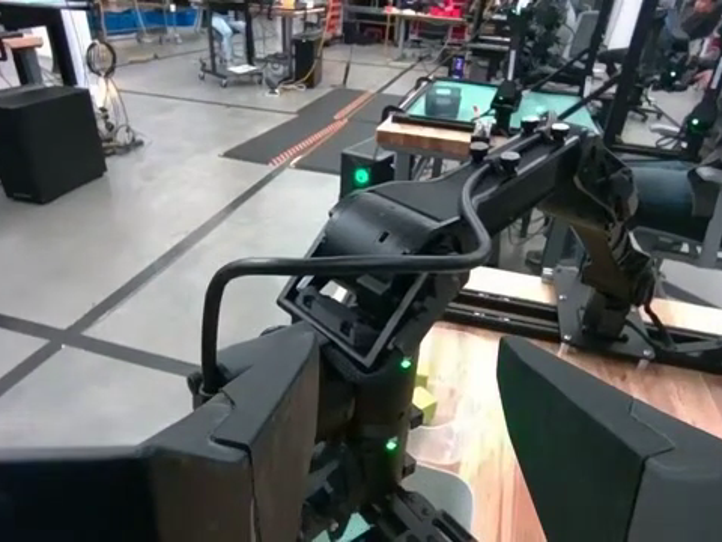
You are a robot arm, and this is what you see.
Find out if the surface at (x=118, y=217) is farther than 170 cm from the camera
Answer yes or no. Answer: Yes
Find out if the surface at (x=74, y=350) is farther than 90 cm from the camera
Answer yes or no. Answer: Yes
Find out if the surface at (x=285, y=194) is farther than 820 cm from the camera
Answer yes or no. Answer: No
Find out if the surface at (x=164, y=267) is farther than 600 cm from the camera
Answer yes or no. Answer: No
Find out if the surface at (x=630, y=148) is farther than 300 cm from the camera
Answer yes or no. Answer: No
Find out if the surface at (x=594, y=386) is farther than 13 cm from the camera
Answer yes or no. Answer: No
